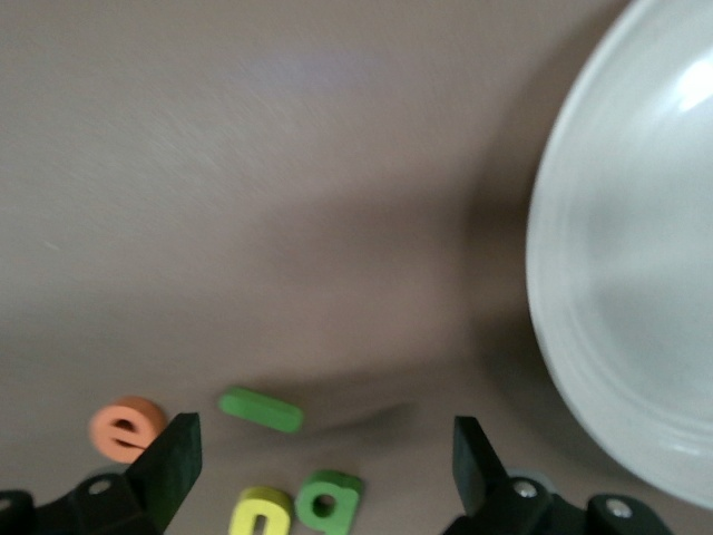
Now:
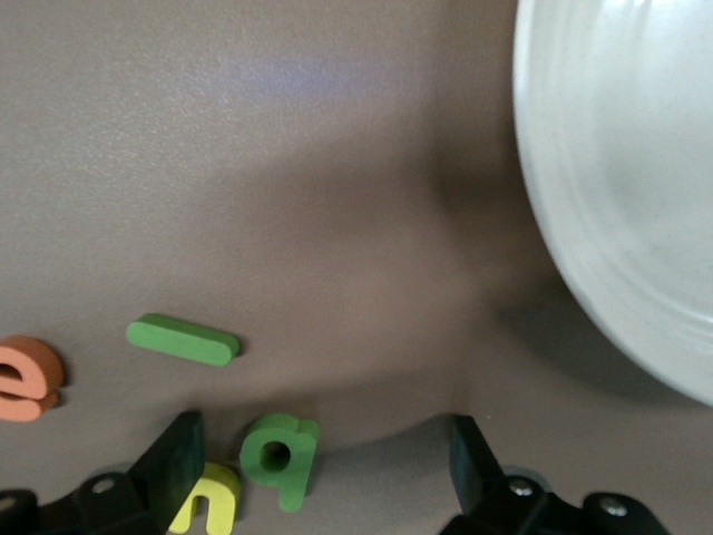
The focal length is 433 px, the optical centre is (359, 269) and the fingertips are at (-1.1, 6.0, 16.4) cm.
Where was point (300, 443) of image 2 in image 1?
[345, 496]
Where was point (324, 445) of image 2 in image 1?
[365, 499]
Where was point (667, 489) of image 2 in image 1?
out of view
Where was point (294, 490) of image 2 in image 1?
[337, 533]
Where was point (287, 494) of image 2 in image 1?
out of view
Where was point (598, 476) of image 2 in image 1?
out of view
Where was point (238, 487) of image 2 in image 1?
[291, 518]
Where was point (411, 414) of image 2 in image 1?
[435, 476]
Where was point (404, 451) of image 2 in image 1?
[427, 508]
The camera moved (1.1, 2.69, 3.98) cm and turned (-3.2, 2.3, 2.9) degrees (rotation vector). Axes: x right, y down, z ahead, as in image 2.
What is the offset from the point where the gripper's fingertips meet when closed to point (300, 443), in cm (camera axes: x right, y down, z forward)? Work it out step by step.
In image 1: (345, 496)
Lens distortion: small
Without the rotation = (345, 496) rotated by (3.2, -2.3, -2.9) degrees = (339, 467)
Shift in x = 339 - 300 = 39 px
Pixels from centre = 339 - 359 = -20 px
Depth = (focal length · move right - pixels from centre · move ahead) / shift = (433 · 1.1 - (-20) · 3.98) / 39 = (476.3 - (-79.6)) / 39 = 555.9 / 39 = 14.3 cm
Right of the camera = (x - centre x) · depth / focal length = (300 - 359) · 14.3 / 433 = -1.9 cm
Down from the camera = (y - centre y) · depth / focal length = (443 - 269) · 14.3 / 433 = 5.7 cm
Offset = (right, down, depth) - fingertips = (-1.9, 5.7, 14.3) - (-1.1, 6.0, 16.4) = (-0.8, -0.3, -2.1) cm
Between the fingers? yes
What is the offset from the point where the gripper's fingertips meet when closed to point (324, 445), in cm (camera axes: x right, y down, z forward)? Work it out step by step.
In image 1: (365, 499)
Lens distortion: small
Without the rotation = (365, 499) rotated by (3.2, -2.3, -2.9) degrees = (358, 469)
Shift in x = 358 - 324 = 34 px
Pixels from centre = 358 - 359 = -1 px
Depth = (focal length · move right - pixels from centre · move ahead) / shift = (433 · 1.1 - (-1) · 3.98) / 34 = (476.3 - (-3.98)) / 34 = 480.28 / 34 = 14.1 cm
Right of the camera = (x - centre x) · depth / focal length = (324 - 359) · 14.1 / 433 = -1.1 cm
Down from the camera = (y - centre y) · depth / focal length = (445 - 269) · 14.1 / 433 = 5.7 cm
Offset = (right, down, depth) - fingertips = (-1.1, 5.7, 14.1) - (-1.1, 6.0, 16.4) = (0.0, -0.3, -2.3) cm
Between the fingers? yes
